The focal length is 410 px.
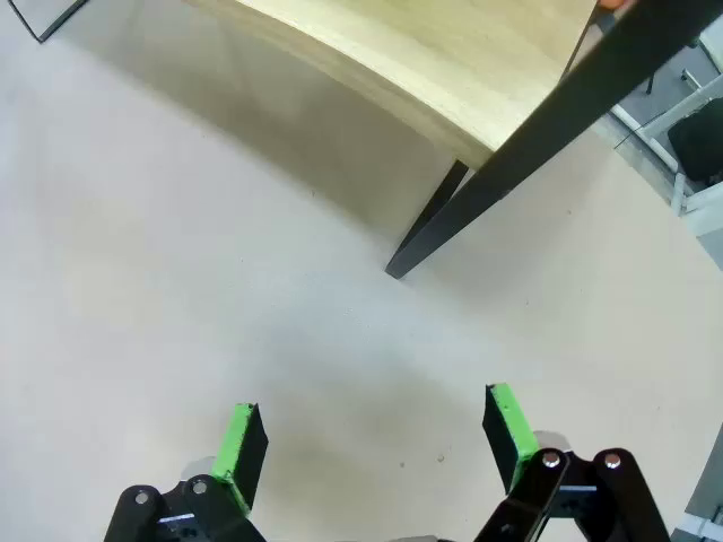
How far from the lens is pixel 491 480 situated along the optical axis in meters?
0.246

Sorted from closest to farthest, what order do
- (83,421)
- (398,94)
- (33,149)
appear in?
(398,94)
(83,421)
(33,149)

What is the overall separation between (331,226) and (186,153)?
0.380 ft

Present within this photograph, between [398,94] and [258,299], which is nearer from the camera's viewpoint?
[398,94]

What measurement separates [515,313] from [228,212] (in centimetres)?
20.6

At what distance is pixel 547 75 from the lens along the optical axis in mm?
111

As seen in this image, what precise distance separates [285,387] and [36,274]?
20.2 centimetres

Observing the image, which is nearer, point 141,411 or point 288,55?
point 141,411

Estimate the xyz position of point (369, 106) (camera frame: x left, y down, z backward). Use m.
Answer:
(-0.006, -0.126, -0.278)

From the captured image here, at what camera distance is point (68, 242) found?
0.235m

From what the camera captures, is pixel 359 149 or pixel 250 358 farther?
pixel 359 149

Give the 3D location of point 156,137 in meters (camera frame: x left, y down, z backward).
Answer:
(0.148, -0.103, -0.255)

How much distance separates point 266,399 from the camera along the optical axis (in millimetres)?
238

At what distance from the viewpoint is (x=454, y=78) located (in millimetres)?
106

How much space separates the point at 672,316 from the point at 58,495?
524 mm

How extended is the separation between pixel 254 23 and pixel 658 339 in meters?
0.365

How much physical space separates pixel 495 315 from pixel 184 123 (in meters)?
0.258

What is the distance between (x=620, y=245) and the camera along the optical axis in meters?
0.292

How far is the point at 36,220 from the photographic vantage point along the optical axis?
0.764 feet

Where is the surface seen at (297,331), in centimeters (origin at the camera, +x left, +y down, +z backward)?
(4.0, 3.2, -24.8)

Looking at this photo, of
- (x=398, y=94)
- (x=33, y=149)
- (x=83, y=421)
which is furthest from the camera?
(x=33, y=149)

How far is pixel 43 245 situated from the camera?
0.231 meters

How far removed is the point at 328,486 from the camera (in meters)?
0.234
